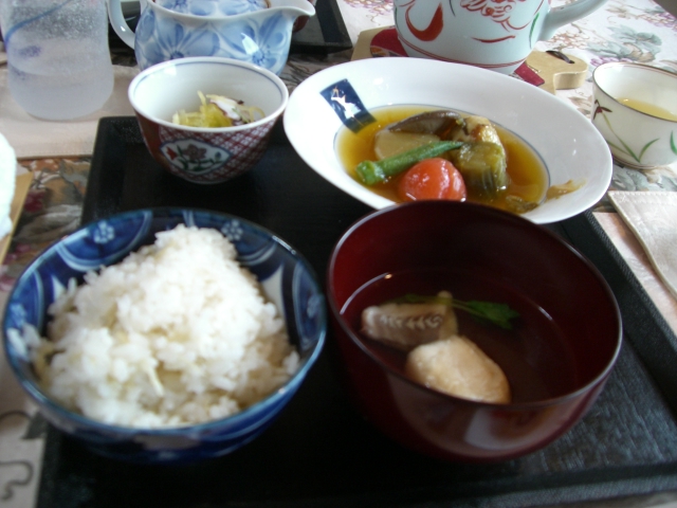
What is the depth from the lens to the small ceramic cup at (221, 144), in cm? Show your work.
Opposite edges: (127, 96), (288, 96)
Real span across the view: about 10.1 cm
Span in the image = 288 - 127 = 161 px
Focal length: about 740 px
Depth = focal length * real span / span in the image = 740 * 10.1 / 161 = 46.4 cm
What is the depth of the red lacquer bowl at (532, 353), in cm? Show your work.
Opposite edges: (334, 329), (622, 329)
Real span across the view: about 12.8 cm
Span in the image = 622 - 334 = 288 px
Depth = focal length * real span / span in the image = 740 * 12.8 / 288 = 32.9 cm
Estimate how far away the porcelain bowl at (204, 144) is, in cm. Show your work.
Opposite edges: (127, 96), (288, 96)
Real span across the view: about 10.1 cm
Span in the image = 288 - 127 = 161 px
Depth = focal length * real span / span in the image = 740 * 10.1 / 161 = 46.4 cm
